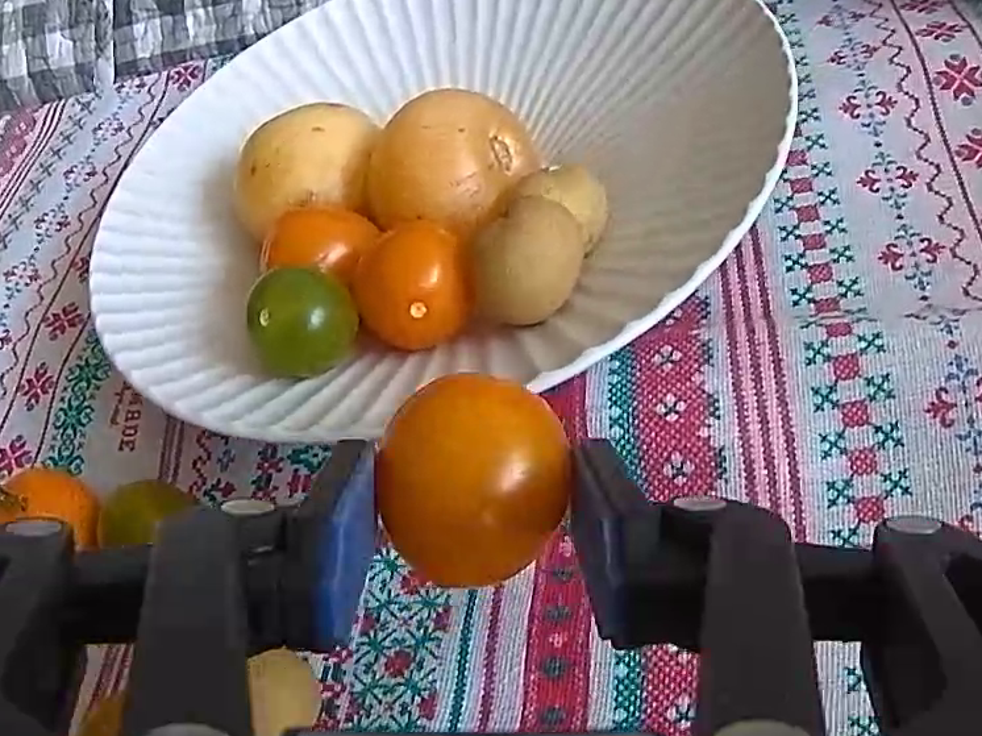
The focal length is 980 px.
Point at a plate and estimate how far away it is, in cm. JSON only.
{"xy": [636, 63], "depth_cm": 29.8}
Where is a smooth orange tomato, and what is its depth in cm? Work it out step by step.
Pixel: (475, 456)
Edge pixels: (473, 374), (473, 585)
Size in the image = 585 - 374 = 211 px
Actual size ≈ 3.2 cm
Distance = focal length · actual size / size in the image = 980 · 3.2 / 211 = 14.9 cm
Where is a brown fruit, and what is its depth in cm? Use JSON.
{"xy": [453, 153], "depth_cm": 25.4}
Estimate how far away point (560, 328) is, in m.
0.22
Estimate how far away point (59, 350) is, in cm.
31.8
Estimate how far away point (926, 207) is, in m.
0.25
